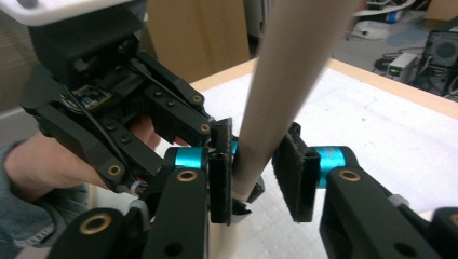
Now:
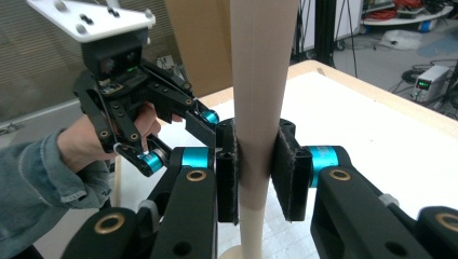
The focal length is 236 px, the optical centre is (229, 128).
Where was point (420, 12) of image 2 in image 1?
[387, 3]
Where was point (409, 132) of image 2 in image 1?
[400, 110]
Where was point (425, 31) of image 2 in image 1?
[391, 22]
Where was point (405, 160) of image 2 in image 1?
[399, 137]
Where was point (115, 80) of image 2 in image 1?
moved
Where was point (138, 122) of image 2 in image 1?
hidden
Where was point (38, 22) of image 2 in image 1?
out of view
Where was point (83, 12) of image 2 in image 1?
out of view
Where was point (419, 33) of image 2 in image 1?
[387, 24]
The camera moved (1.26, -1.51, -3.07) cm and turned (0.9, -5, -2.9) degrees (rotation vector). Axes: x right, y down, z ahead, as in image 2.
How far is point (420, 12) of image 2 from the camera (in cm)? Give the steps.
Match in image 1: (387, 3)
Lens distortion: small
With the camera's turn undone = (387, 3) rotated by (-0.9, 5, 2.9) degrees = (424, 9)
Parallax in x = 424 - 420 = 4 px, too small to triangulate
Estimated depth ≈ 222.7 cm
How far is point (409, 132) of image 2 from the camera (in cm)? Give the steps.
Match in image 1: (400, 110)
Lens distortion: small
With the camera's turn undone = (400, 110) rotated by (-0.9, 5, 2.9) degrees = (434, 122)
Parallax in x = 434 - 409 = 25 px
Pixels from centre = 434 - 229 = 205 px
Depth = (focal length × move right - pixels from centre × move ahead) / parallax = (236 × 1.26 - 205 × (-3.07)) / 25 = (297.36 - (-629.35)) / 25 = 926.71 / 25 = 37.1 cm
